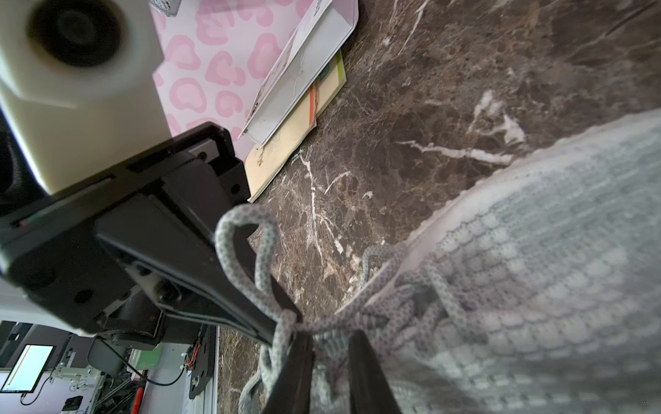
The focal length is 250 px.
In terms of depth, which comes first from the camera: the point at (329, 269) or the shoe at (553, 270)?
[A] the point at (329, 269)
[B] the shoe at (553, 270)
B
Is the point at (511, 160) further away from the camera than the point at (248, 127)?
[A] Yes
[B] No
B
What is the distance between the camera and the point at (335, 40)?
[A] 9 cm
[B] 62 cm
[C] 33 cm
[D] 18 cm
C
